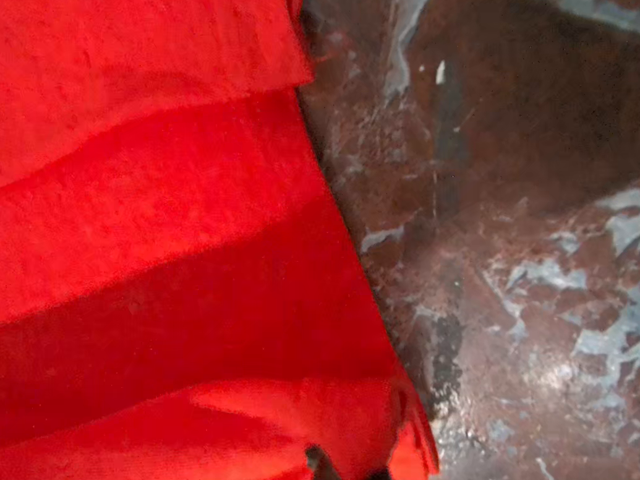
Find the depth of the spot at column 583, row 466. Around 5.4 in.
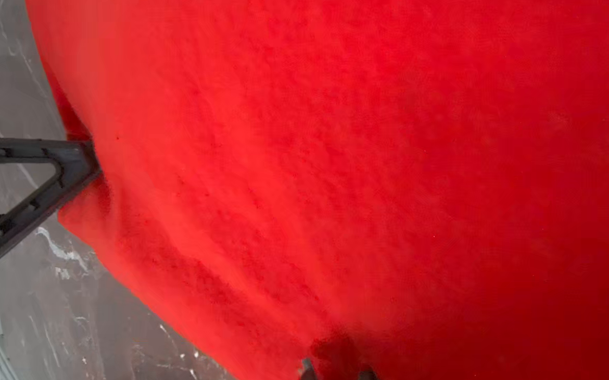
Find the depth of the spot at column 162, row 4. Around 4.1 in.
